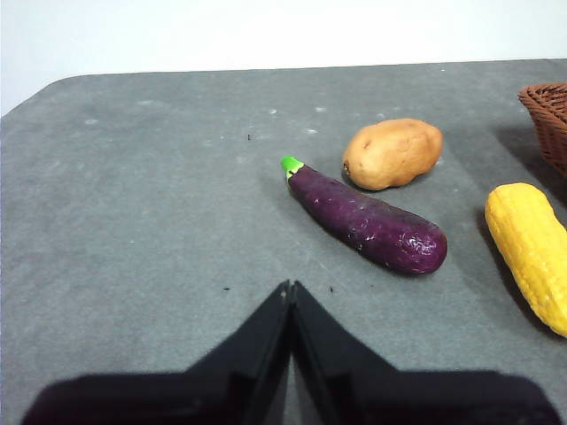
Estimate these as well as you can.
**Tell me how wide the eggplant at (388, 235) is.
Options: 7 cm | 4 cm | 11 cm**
4 cm

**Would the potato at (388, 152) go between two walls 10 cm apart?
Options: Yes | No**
Yes

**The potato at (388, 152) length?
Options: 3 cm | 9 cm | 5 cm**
9 cm

